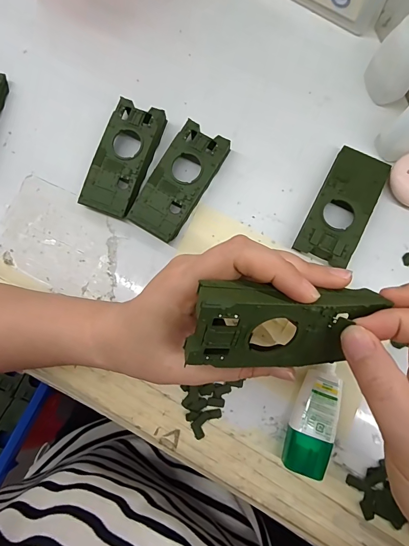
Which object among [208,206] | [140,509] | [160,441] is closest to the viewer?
[140,509]

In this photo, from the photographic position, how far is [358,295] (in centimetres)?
17.8

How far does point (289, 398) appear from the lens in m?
0.28

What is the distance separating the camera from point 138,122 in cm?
30.7

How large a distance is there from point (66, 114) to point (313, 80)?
0.792 feet

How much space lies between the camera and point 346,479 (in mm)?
264

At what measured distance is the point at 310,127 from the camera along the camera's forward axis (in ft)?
1.05

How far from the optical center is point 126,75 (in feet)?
1.09

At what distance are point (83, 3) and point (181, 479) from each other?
0.51 metres

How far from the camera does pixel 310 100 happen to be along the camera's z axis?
1.064ft

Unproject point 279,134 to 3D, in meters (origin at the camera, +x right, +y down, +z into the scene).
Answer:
(0.071, -0.131, 0.320)

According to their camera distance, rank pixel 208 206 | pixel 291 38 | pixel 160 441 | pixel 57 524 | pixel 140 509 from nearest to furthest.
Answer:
1. pixel 57 524
2. pixel 140 509
3. pixel 160 441
4. pixel 208 206
5. pixel 291 38

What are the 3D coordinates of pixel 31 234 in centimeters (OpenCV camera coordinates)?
(-16.1, -3.5, 31.5)

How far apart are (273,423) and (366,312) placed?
0.493ft

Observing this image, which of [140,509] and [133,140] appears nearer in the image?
[140,509]

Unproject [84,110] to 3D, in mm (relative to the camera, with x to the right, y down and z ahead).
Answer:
(-116, -156, 327)

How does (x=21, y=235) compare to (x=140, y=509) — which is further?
(x=21, y=235)

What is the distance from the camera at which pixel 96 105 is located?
32.6 centimetres

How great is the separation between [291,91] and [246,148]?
0.07 metres

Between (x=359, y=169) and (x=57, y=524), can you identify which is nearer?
(x=57, y=524)

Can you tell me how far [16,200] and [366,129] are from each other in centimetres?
33.5

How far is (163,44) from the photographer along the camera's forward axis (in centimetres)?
34.4

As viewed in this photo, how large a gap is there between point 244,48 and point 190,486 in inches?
17.99
